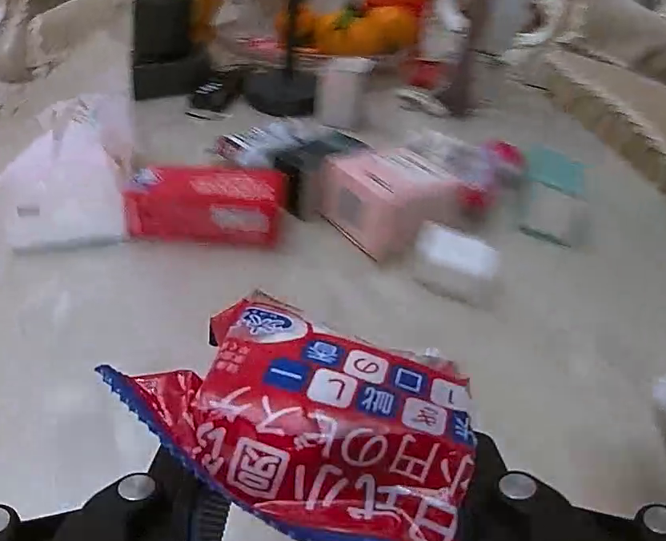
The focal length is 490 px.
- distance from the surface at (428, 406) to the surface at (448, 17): 62 inches.
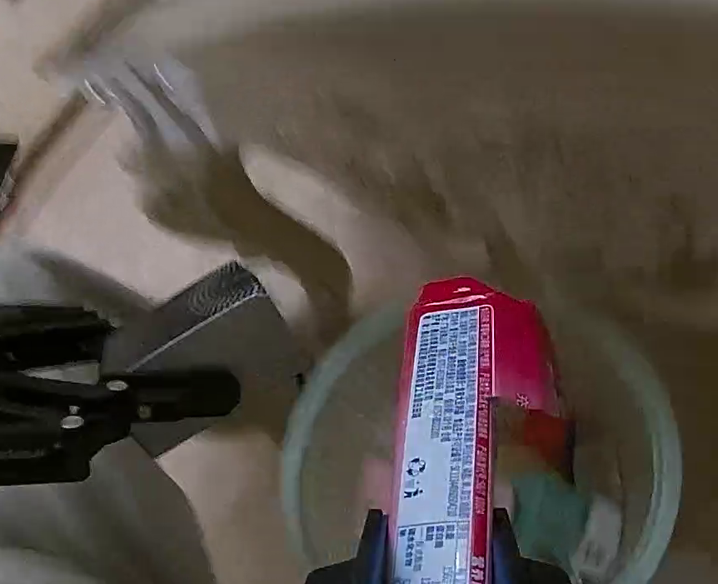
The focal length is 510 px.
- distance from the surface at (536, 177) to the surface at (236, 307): 5 inches.
